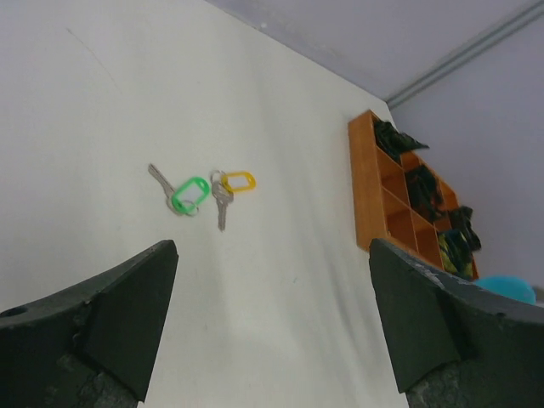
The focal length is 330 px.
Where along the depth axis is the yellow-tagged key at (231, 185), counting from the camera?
Roughly 353 millimeters from the viewpoint.
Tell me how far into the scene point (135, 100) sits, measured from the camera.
It's 312 millimeters away.
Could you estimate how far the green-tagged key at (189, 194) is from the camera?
About 311 millimeters from the camera.
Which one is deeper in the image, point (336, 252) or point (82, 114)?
My answer is point (336, 252).
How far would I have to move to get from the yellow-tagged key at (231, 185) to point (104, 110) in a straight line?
approx 136 millimeters
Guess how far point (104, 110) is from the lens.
Around 285 millimeters.
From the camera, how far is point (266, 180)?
That's 398 millimeters.
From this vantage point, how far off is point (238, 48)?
That's 470 millimeters.
